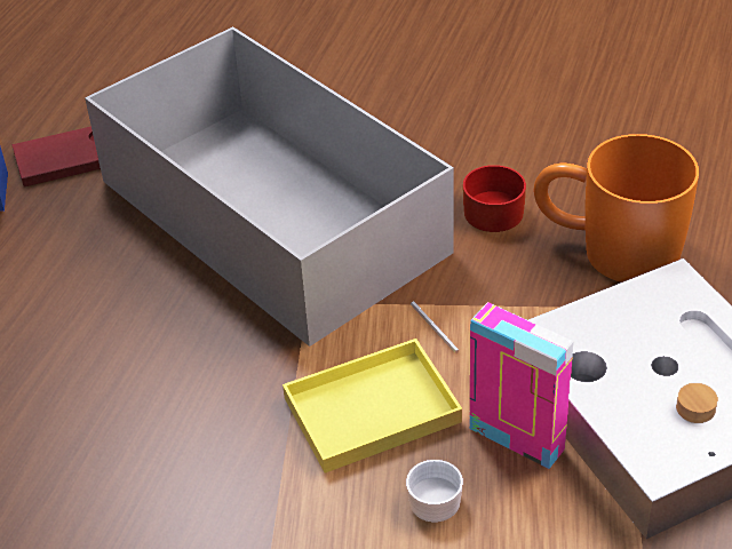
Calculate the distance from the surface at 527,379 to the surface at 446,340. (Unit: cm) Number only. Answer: 13
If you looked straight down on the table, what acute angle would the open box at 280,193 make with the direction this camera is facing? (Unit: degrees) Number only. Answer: 39
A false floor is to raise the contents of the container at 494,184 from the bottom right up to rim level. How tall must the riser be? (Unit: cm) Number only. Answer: 2
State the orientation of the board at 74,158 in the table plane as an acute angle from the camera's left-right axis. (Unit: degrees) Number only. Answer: 20
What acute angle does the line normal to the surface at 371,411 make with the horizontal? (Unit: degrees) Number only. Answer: 90
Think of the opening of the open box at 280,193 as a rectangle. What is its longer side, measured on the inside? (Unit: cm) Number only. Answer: 24
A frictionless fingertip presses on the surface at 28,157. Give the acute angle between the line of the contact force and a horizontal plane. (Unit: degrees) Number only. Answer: 90
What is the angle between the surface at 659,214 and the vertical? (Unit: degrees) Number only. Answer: 1
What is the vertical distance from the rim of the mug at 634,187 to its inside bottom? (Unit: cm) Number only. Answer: 7
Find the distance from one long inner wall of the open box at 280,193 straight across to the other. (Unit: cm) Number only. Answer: 13
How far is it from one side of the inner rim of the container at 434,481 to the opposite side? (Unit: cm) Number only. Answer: 3
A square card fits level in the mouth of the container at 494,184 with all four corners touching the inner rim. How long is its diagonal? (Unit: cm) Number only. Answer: 4
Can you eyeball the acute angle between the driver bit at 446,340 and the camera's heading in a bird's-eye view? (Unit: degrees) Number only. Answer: 28
